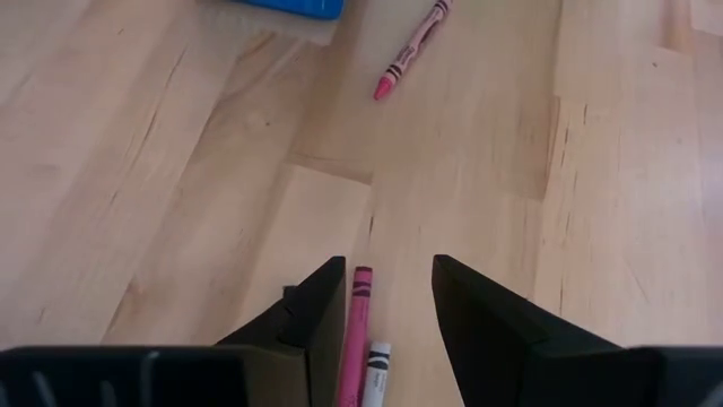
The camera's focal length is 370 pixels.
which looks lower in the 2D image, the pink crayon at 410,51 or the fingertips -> the fingertips
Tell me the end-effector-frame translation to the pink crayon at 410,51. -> right: 19 mm, up: 65 mm, forward: 135 mm
